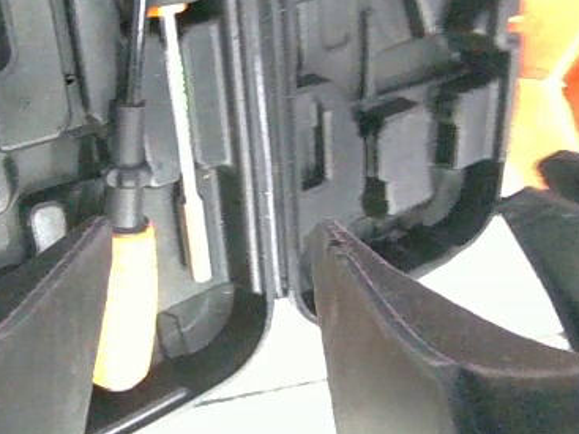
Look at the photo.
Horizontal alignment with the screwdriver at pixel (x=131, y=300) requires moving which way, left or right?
left
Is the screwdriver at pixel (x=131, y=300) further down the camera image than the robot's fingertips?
yes
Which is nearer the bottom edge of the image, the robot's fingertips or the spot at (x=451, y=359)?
the spot at (x=451, y=359)
